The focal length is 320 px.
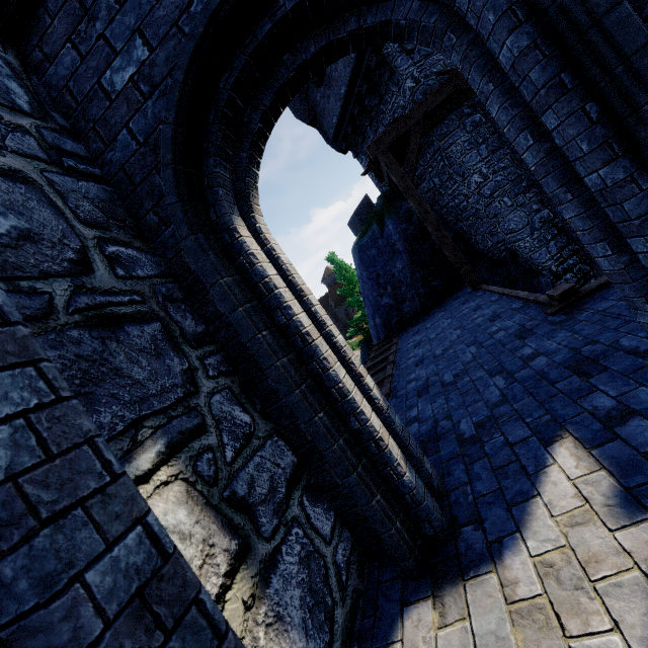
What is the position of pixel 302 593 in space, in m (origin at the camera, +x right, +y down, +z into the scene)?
(-0.11, 1.39, 1.67)

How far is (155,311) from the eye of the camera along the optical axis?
1980 millimetres

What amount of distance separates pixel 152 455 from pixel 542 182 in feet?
8.83

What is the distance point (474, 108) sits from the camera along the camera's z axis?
404 inches

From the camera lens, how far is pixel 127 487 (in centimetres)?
66

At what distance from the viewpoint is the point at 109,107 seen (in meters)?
2.24

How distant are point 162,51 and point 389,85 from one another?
1132 centimetres

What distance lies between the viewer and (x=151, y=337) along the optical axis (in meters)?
1.83

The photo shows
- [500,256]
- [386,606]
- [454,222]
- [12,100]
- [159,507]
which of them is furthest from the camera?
[454,222]

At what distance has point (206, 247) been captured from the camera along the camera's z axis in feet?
6.43

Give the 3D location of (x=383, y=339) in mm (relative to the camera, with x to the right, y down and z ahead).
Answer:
(2052, 544, 11227)

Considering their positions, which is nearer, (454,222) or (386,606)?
(386,606)

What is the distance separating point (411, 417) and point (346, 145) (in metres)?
13.6

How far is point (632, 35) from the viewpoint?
1302mm

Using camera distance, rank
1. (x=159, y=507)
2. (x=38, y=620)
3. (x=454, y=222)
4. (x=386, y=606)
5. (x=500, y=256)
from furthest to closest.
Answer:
(x=454, y=222) → (x=500, y=256) → (x=386, y=606) → (x=159, y=507) → (x=38, y=620)

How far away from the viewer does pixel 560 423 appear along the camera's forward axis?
2.33 m

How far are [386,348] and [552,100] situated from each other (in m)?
7.93

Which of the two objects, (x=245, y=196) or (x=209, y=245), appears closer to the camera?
(x=209, y=245)

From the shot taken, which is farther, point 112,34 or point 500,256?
point 500,256

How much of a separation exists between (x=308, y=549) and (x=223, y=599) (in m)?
0.66

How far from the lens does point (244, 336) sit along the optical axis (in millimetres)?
1945

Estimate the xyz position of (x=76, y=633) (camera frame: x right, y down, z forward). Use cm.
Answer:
(-38, 48, 50)

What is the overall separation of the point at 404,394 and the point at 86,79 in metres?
4.87
